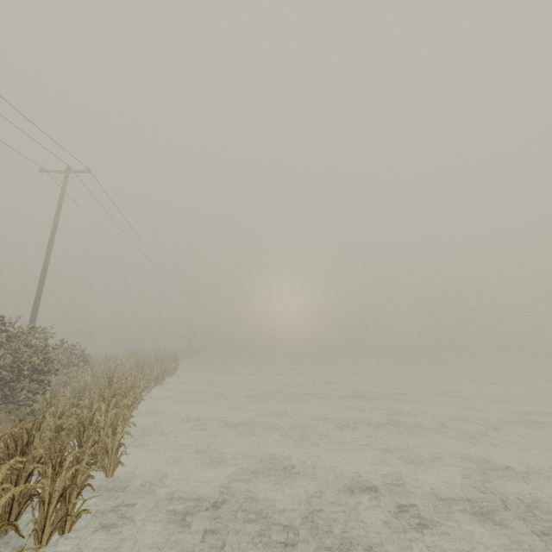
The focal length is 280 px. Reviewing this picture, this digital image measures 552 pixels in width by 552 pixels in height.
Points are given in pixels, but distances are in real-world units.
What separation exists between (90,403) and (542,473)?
36.9ft

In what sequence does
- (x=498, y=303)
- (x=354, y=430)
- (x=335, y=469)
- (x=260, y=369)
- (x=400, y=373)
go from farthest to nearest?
(x=498, y=303) > (x=260, y=369) > (x=400, y=373) > (x=354, y=430) > (x=335, y=469)

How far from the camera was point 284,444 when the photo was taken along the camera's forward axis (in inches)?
325

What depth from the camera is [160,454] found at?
759 centimetres

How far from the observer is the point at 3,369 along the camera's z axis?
8797 millimetres

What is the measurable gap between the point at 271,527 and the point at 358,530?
143 cm

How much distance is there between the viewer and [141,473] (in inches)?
254

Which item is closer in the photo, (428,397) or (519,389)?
(428,397)

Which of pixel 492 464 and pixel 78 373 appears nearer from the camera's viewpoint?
pixel 492 464

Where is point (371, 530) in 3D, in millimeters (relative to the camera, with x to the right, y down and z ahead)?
(1559, 4170, 4516)

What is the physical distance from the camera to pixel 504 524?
15.3 feet

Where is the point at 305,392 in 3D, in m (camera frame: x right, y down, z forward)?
(1.75, 6.87, 16.22)

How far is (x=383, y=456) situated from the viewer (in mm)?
7379

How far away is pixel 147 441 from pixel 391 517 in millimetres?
7139

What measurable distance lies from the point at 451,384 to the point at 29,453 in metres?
23.0

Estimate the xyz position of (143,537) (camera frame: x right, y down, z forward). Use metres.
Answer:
(-2.09, 4.12, 4.35)

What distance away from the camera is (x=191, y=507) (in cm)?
514

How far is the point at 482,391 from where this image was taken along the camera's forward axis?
16766 mm

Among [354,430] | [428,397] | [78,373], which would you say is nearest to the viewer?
[354,430]

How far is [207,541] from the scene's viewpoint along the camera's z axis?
428 cm

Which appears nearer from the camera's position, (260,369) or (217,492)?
(217,492)
